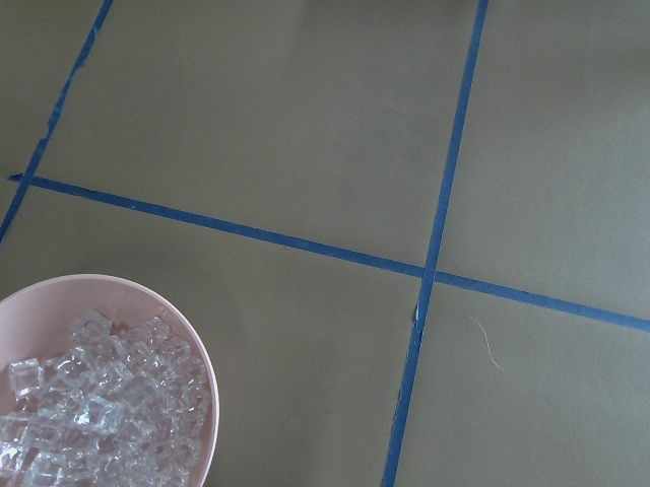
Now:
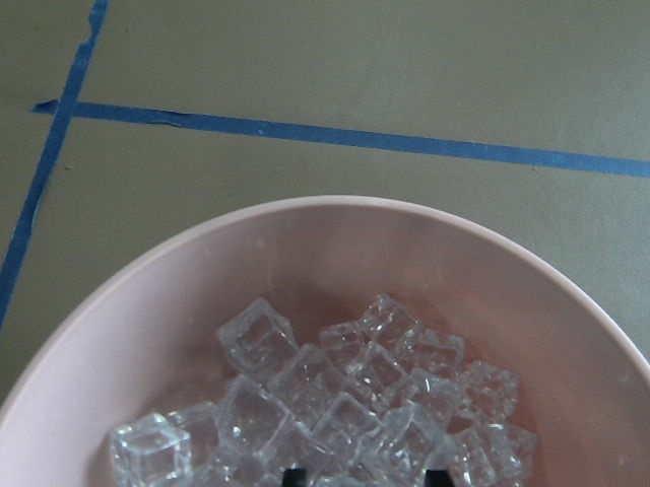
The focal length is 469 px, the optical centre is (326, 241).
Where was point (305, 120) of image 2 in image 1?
[161, 202]
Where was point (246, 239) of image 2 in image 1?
[70, 286]
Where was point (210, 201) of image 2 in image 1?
[97, 245]
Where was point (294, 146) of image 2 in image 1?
[150, 218]
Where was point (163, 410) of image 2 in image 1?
[40, 357]
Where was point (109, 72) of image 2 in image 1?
[54, 159]
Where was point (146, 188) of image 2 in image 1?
[64, 233]
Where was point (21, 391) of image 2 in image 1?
out of view
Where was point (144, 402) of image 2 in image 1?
[30, 352]
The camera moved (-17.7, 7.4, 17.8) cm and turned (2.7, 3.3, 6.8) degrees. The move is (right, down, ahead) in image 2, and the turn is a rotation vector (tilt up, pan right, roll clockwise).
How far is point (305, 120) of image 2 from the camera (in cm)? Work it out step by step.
In image 1: (161, 202)
Lens distortion: small
Without the rotation = (161, 202) rotated by (-2.7, -3.3, -6.8) degrees = (128, 245)
Shift in x = 128 − 305 = -177 px
Pixels from centre = 128 − 326 = -198 px
Depth = (focal length × move right − pixels from centre × move ahead) / shift = (469 × (-17.7) − (-198) × 17.8) / (-177) = (-8301.3 − (-3524.4)) / (-177) = -4776.9 / (-177) = 27.0 cm
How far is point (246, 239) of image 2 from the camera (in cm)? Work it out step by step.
In image 1: (70, 286)
Lens distortion: small
Without the rotation = (70, 286) rotated by (-2.7, -3.3, -6.8) degrees = (41, 343)
Shift in x = 41 − 246 = -205 px
Pixels from centre = 41 − 326 = -285 px
Depth = (focal length × move right − pixels from centre × move ahead) / shift = (469 × (-17.7) − (-285) × 17.8) / (-205) = (-8301.3 − (-5073)) / (-205) = -3228.3 / (-205) = 15.7 cm
